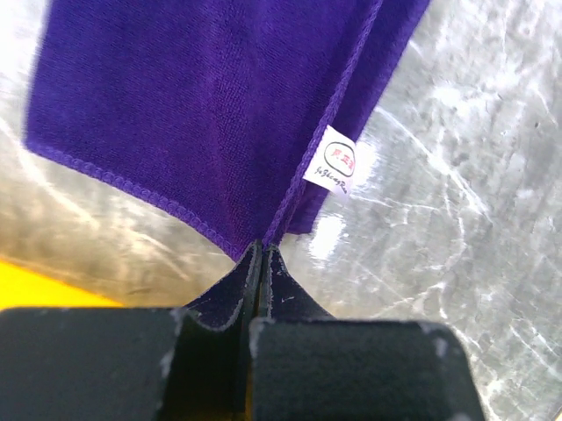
Work out how far the spot at pixel <144, 82> is from the camera's viewpoint. Measure in mm. No need to be exact. Spell it out. One hundred fifty-seven millimetres.
The spot at pixel <544, 281> is less than 140 millimetres from camera, true? Answer yes or no. No.
From this vantage point, how far off is the spot at pixel <18, 25> in mm? No need to be exact. Spell it out. One hundred fifty millimetres.
The spot at pixel <156, 39> is less than 200 millimetres from camera, true? Answer yes or no. Yes.
Estimate the camera's range to the spot at pixel <185, 283>. Measure in mm. No need to be exact. Spell it out. One hundred eighty-nine millimetres.
Length of the straight line joining the spot at pixel <185, 283> and the spot at pixel <156, 39> in mm? No need to be exact. Spell it out. One hundred twenty-two millimetres.
